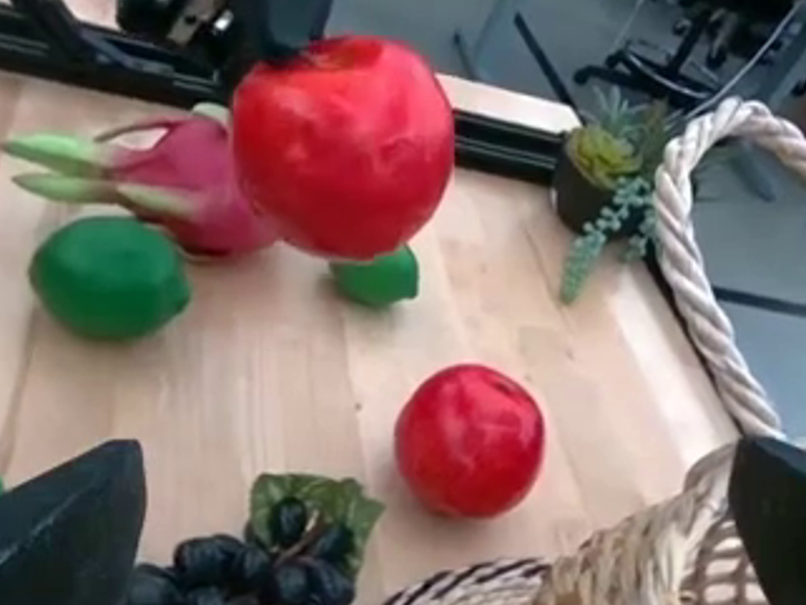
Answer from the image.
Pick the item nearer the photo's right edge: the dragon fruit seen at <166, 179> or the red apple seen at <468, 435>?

the red apple

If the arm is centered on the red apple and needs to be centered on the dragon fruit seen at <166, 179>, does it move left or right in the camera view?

left

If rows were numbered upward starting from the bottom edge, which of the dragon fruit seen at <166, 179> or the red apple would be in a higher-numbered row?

the dragon fruit

